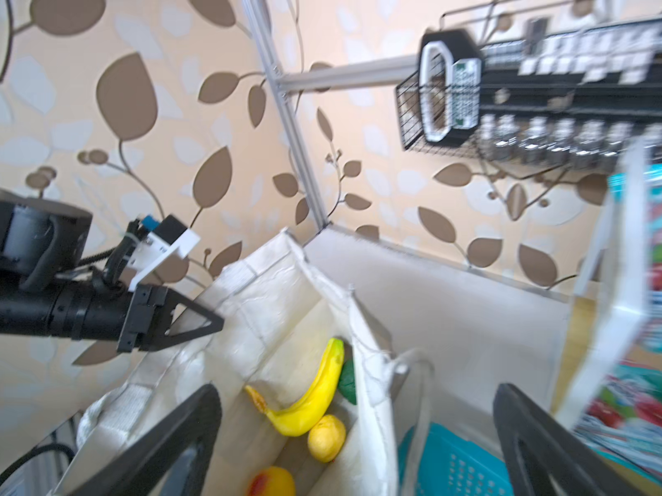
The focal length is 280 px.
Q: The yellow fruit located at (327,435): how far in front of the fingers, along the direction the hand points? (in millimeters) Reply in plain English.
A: It's 180 mm.
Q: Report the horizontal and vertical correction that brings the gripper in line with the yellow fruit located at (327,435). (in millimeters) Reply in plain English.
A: You'd go 41 mm left and 329 mm down.
